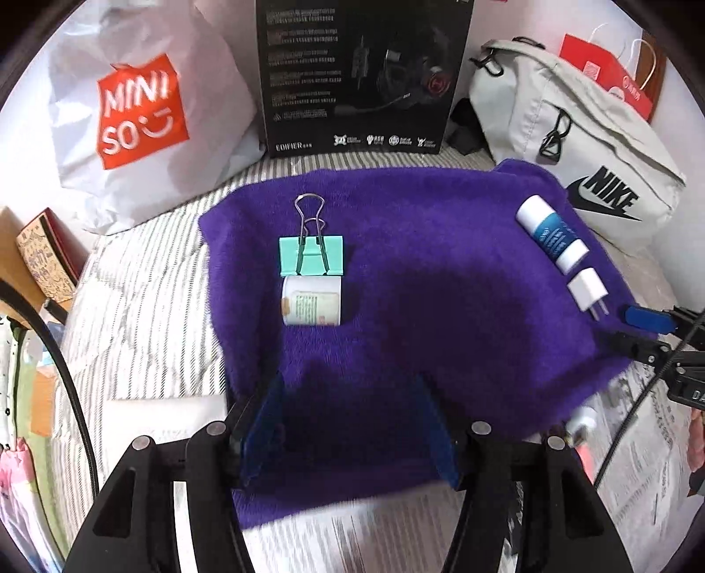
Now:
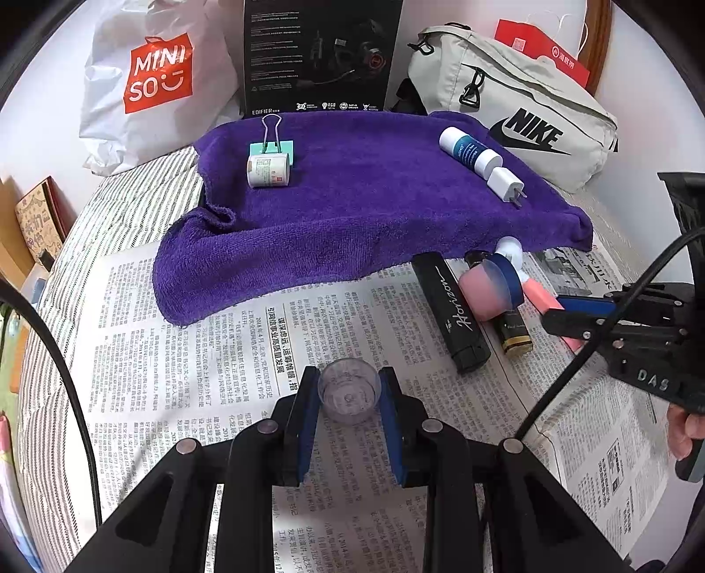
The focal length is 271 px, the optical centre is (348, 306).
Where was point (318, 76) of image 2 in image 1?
[363, 101]
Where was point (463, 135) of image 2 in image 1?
[549, 212]
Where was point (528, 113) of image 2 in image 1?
[609, 173]
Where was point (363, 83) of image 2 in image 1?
[418, 109]
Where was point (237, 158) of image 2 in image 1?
[262, 261]
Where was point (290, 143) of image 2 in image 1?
[338, 241]
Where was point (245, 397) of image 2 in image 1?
out of view
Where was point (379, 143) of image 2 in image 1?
[449, 217]
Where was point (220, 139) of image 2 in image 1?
[234, 232]
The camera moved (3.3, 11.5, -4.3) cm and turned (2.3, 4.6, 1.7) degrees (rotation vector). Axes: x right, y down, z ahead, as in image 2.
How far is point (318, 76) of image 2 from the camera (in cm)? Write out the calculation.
Same point in image 1: (363, 101)
Lens distortion: too large to triangulate
Depth ≈ 27.3 cm
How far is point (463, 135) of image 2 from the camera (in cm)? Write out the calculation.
Same point in image 1: (549, 212)
Lens distortion: too large to triangulate
Depth ≈ 24.7 cm
